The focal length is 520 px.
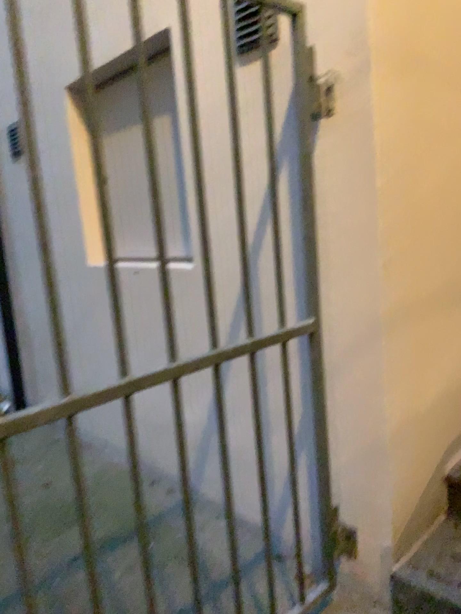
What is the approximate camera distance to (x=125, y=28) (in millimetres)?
2098

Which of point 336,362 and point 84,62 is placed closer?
point 336,362

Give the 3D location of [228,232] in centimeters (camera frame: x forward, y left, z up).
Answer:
(183, 0, 24)

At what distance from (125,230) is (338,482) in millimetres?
1462

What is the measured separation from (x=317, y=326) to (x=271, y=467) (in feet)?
1.81

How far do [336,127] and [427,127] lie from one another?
30cm

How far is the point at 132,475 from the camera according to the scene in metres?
1.15

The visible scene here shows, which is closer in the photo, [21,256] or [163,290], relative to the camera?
[163,290]

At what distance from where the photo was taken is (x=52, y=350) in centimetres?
325

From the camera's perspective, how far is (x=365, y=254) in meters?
1.41

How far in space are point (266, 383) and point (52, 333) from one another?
1.93m

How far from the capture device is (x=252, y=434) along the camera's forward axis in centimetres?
189

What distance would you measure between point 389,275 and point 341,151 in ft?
1.21

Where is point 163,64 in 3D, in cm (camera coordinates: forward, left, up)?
(177, 23, 81)

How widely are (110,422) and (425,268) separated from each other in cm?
172

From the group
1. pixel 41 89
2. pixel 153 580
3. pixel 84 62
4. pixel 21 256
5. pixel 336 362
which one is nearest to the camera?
pixel 336 362

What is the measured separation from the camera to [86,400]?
100 centimetres

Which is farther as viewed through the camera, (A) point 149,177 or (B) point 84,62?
(B) point 84,62

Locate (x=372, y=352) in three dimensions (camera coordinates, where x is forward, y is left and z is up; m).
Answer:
(1.45, -0.40, -0.15)

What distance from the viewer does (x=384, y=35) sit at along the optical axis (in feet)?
4.34

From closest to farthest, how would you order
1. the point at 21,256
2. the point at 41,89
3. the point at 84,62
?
the point at 84,62 → the point at 41,89 → the point at 21,256

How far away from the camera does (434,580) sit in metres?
1.44

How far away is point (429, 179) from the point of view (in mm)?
1500
